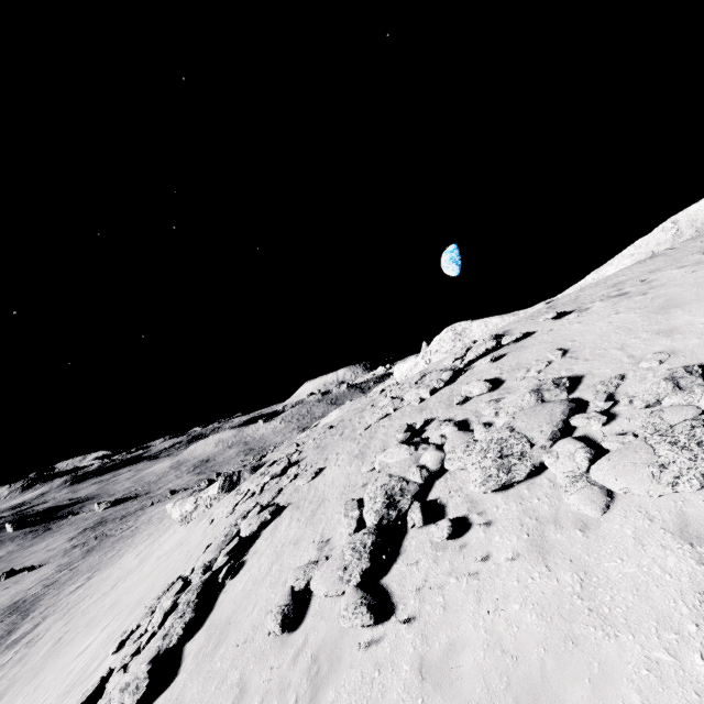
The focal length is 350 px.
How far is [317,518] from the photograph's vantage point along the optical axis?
455 inches

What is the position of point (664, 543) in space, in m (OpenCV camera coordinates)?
(4.36, 2.68, 4.91)

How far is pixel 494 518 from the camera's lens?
23.1 ft

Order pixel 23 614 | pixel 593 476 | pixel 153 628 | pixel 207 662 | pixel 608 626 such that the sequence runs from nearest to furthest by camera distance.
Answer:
pixel 608 626
pixel 593 476
pixel 207 662
pixel 153 628
pixel 23 614

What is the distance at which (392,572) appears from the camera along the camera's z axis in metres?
7.62

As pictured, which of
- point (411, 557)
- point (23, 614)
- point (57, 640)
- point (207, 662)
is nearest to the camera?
point (411, 557)

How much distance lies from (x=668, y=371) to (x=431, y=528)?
5.80 meters

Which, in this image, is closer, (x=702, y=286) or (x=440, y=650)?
(x=440, y=650)

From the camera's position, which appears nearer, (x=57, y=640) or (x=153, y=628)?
(x=153, y=628)

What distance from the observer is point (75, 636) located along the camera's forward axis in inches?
810

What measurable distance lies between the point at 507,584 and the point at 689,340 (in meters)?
6.61

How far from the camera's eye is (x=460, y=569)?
659cm

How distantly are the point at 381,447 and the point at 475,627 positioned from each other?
7969mm

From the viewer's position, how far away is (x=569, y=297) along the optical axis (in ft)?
53.1

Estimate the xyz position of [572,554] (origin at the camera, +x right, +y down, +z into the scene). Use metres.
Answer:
(3.46, 3.19, 5.53)

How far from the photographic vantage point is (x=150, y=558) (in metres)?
28.2

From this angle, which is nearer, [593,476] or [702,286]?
[593,476]

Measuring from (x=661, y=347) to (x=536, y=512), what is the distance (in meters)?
5.05

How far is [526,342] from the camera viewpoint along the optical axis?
13.5 m

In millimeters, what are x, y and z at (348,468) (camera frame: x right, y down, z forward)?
(-150, 4528, 13734)

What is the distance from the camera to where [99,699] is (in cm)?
1091

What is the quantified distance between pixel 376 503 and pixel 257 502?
34.1 ft

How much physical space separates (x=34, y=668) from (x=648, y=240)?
40.2m
